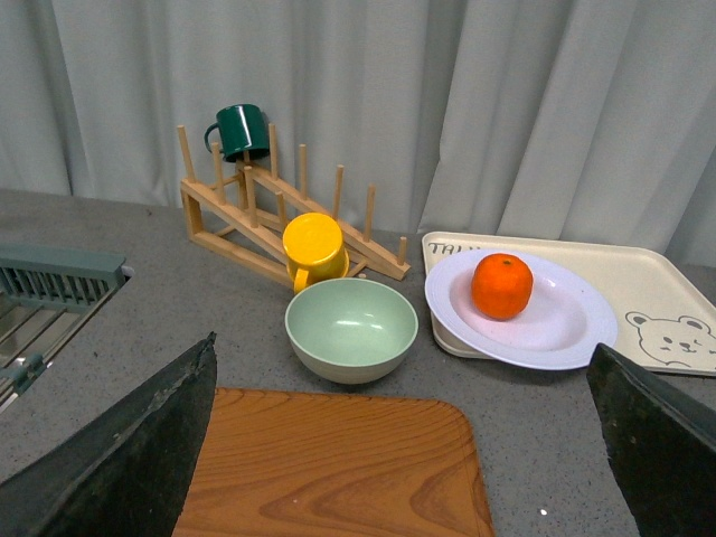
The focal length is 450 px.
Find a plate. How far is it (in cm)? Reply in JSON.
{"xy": [567, 318], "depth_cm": 57.2}
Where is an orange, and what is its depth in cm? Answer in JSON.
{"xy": [503, 279], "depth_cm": 52.6}
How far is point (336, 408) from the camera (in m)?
0.424
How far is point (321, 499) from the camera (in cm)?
35.0
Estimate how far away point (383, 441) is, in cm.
39.7
